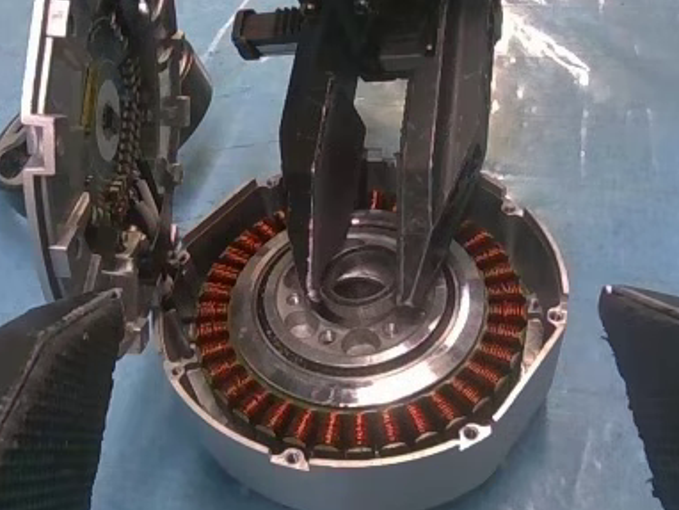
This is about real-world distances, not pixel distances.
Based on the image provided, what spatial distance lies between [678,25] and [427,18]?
0.164 meters

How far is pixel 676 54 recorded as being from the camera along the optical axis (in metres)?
0.263

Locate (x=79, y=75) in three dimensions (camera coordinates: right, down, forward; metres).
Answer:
(-0.043, -0.030, 0.113)

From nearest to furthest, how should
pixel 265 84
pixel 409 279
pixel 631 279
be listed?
1. pixel 409 279
2. pixel 631 279
3. pixel 265 84

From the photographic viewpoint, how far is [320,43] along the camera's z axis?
16.8cm

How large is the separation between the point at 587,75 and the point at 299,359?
6.66 inches

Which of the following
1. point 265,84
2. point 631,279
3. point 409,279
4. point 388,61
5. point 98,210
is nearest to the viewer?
point 98,210

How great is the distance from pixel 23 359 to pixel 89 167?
0.055m

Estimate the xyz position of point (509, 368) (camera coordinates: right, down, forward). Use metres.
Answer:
(0.035, 0.024, 0.150)

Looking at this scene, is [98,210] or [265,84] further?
[265,84]

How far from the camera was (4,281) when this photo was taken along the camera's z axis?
21.6cm

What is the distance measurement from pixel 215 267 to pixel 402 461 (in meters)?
0.070

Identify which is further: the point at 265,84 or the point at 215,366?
the point at 265,84

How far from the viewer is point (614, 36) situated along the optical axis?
0.275 m

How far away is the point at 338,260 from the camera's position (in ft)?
0.551

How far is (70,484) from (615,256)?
16.2 centimetres

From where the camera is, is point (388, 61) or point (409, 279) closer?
point (409, 279)

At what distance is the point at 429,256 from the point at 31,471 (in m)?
0.099

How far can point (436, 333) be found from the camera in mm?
156

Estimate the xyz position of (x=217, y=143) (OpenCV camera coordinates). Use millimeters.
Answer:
(-45, -41, 253)

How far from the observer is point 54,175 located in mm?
104

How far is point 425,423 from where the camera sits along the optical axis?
0.467ft

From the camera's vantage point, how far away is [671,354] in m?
0.087
